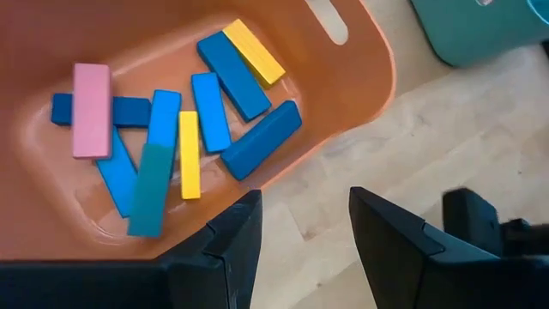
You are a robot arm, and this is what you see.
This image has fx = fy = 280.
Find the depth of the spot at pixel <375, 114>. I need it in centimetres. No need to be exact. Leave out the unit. 20
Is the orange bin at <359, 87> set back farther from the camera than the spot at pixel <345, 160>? No
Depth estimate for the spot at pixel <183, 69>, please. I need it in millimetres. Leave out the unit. 267
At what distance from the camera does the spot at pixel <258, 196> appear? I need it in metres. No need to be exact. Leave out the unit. 0.10
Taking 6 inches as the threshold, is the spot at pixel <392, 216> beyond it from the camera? No
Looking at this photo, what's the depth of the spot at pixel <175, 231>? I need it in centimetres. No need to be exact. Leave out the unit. 24
